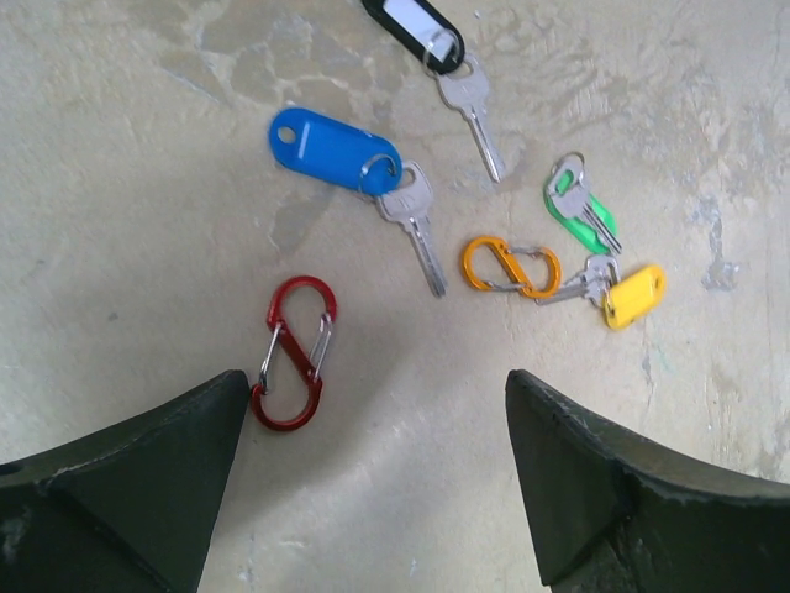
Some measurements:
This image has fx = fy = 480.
What is the maximum extent of the blue-tagged key at (311, 142)? Tell me briefly.
around 4.8 centimetres

Length of the straight line joining the green-tagged key at (572, 204) and the black-tagged key at (415, 24)? Tell me briefly.
Estimated: 10.2 centimetres.

Please report the distance between the lens and the yellow key at (632, 297). Tell me briefly.
Roughly 23.2 centimetres from the viewpoint.

Which is nearest the camera out of the green-tagged key at (572, 204) and the blue-tagged key at (311, 142)? Tell me briefly.
The blue-tagged key, by the look of it.

